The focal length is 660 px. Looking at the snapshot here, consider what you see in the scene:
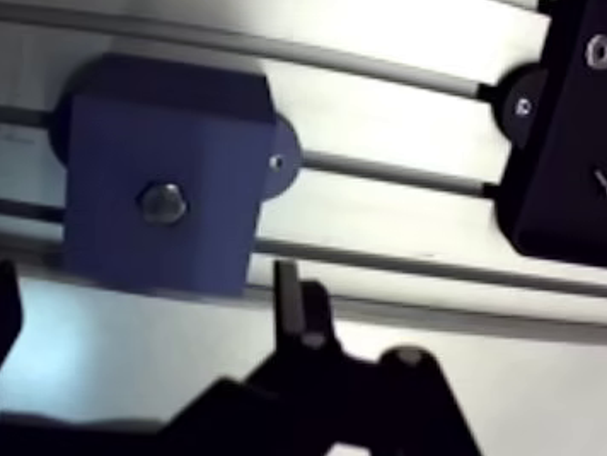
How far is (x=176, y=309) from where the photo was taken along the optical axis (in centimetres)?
33.4

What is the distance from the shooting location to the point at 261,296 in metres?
0.344

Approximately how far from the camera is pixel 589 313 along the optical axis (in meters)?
0.380

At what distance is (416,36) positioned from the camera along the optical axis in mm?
291

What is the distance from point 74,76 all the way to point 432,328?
0.229 metres

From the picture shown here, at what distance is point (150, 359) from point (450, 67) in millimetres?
219

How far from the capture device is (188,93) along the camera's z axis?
245 millimetres

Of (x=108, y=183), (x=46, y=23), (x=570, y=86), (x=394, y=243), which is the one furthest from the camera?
(x=394, y=243)

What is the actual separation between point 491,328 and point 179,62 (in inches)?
8.94

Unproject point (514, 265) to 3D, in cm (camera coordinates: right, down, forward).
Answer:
(11.9, 2.1, 35.6)

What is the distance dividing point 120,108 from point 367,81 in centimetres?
12.4

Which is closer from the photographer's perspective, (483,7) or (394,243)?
(483,7)

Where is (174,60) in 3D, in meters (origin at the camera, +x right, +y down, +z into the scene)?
(-0.057, -0.075, 0.282)

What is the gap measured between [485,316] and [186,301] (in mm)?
170

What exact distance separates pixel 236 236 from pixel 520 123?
0.505ft

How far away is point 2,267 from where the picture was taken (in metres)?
0.154

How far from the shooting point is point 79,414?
36.3cm

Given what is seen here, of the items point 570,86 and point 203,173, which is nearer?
point 203,173

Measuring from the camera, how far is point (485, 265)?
1.160ft

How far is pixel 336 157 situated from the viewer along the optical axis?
322 millimetres

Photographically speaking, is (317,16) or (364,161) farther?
(364,161)

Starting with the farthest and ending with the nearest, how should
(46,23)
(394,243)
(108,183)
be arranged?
(394,243), (46,23), (108,183)

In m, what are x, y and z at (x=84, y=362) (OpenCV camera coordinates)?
(-0.121, 0.076, 0.344)
